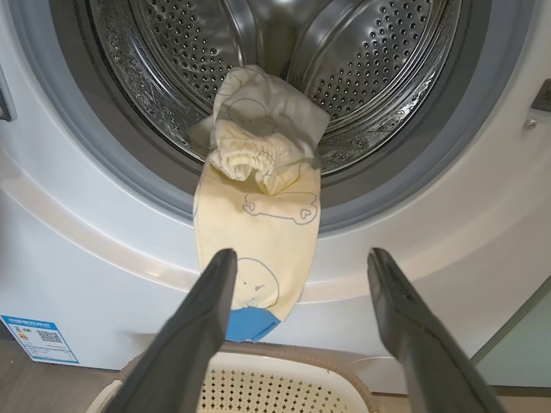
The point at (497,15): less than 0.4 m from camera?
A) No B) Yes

B

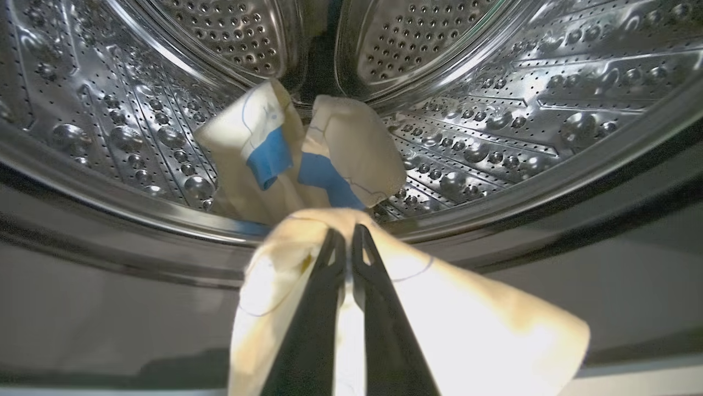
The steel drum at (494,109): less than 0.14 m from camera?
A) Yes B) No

B

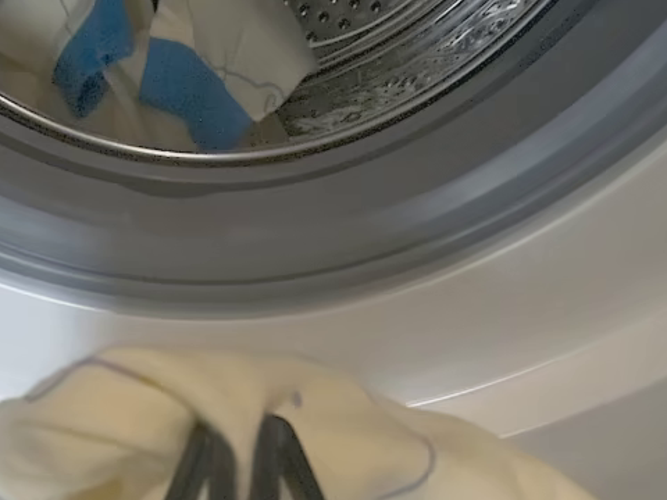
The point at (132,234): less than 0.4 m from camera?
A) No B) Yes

B

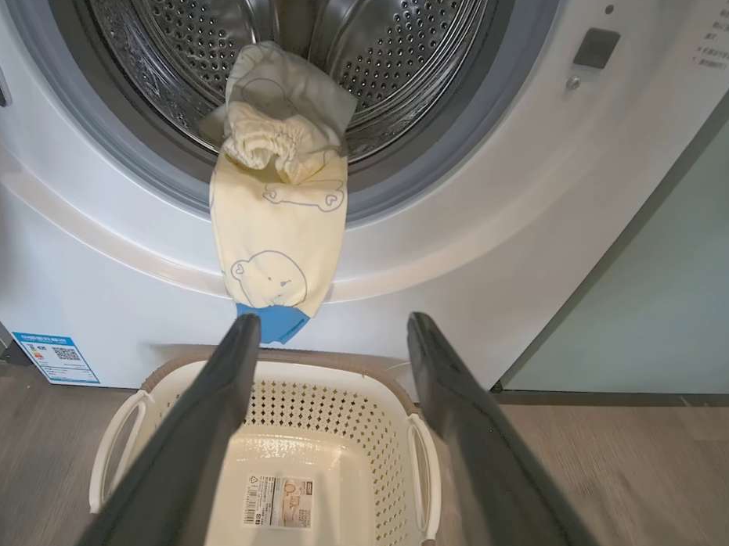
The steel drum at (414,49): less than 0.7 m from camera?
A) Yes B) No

A

